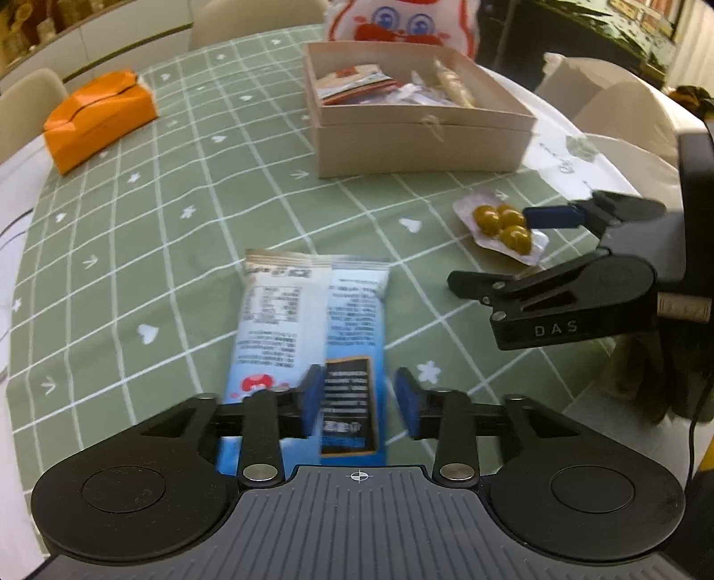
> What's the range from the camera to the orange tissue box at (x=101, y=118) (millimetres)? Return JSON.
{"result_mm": 267}
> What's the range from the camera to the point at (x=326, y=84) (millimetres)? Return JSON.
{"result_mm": 304}
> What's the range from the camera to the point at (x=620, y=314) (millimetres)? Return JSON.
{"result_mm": 112}
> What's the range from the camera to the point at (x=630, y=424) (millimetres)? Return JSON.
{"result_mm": 161}
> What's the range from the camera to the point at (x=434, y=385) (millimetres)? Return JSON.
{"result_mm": 178}
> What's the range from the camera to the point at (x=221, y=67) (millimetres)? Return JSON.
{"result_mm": 410}
